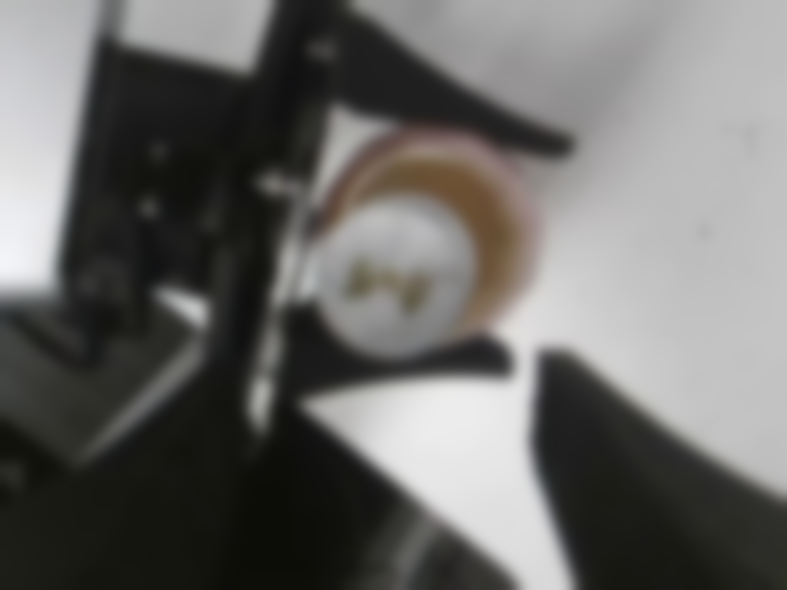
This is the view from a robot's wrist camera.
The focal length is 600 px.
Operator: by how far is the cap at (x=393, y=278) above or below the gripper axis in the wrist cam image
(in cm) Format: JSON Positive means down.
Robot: {"down_cm": -3.0}
